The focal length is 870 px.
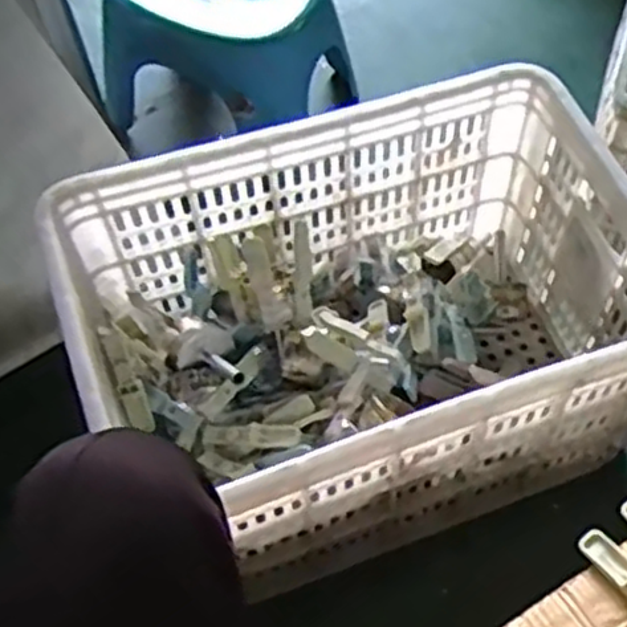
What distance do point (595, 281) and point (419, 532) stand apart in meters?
0.32

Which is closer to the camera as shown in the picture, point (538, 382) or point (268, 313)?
point (538, 382)

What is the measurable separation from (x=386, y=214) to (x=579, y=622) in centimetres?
52.3

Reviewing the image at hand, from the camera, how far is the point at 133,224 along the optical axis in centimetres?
85.4

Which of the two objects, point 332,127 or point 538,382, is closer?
point 538,382

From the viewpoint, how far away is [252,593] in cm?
88.0

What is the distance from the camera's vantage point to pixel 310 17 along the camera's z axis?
1.06m

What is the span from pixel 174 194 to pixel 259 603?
41.8 centimetres

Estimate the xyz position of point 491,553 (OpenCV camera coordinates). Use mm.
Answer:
(192, 259, 903)

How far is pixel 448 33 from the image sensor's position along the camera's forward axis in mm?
1330

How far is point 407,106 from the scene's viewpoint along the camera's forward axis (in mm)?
865

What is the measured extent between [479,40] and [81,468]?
3.369 feet

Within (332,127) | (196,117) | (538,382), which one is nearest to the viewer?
(538,382)

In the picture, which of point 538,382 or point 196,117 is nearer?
point 538,382

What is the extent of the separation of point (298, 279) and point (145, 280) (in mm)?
160

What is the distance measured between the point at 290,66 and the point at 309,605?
63.4 cm

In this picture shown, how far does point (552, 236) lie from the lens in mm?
958

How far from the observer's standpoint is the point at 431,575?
2.966 feet

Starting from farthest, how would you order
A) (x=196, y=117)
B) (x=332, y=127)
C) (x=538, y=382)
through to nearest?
(x=196, y=117) → (x=332, y=127) → (x=538, y=382)

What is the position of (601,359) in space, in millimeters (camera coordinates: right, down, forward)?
(238, 38, 694)

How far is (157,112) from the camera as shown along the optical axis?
116.7 centimetres

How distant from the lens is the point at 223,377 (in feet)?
2.82

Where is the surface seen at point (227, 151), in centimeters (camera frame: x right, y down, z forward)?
(-7.4, -14.4, 82.8)
